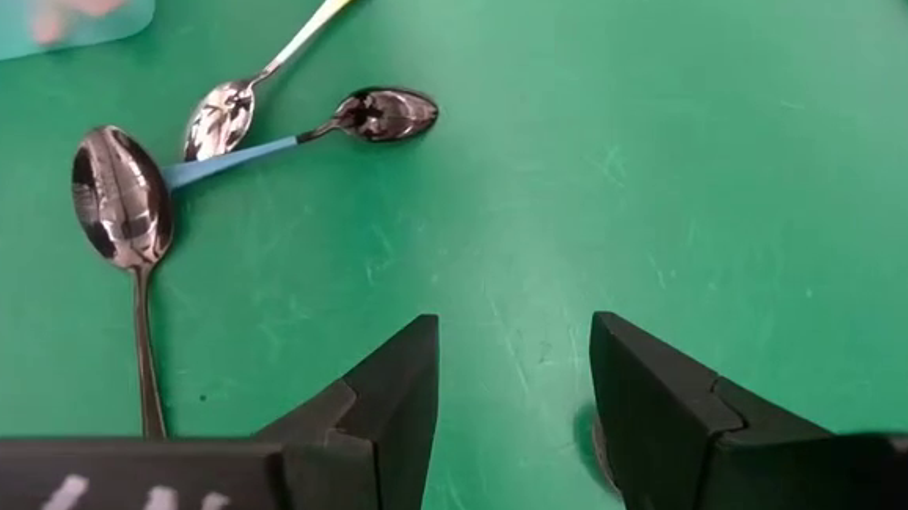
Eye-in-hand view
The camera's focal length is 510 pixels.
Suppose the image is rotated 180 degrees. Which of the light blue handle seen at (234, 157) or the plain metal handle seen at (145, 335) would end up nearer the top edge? the plain metal handle
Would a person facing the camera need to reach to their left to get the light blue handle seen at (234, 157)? no
